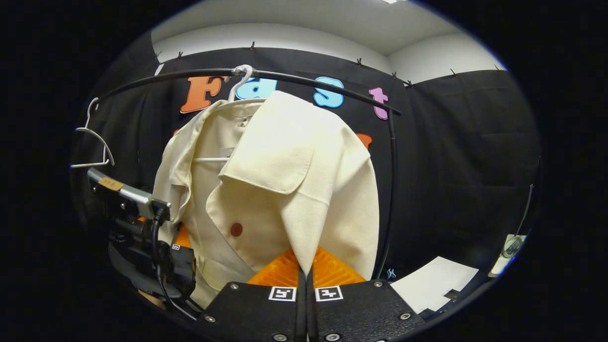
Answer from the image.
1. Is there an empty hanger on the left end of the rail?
Yes, a white hanger with nothing on it hangs there.
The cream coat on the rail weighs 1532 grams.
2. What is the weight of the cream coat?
The cream coat weighs 1532 grams.
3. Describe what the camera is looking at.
A cream-colored garment with a brown button hangs from a dark rail in front of black curtains, with colorful letters on the backdrop behind it. The gripper's black and orange fingers, marked with black-and-white square tags, reach in at the bottom. Another piece of robotic-looking equipment is on the left, and white sheets lie at the lower right.
4. I'd like to know which is nearer the camera: the spot at pixel (333,222) or the curved black rail at (302,81). Use a full sentence.
In the comparison between the spot at pixel (333,222) and the curved black rail at (302,81), the closer to the camera is the spot at pixel (333,222).
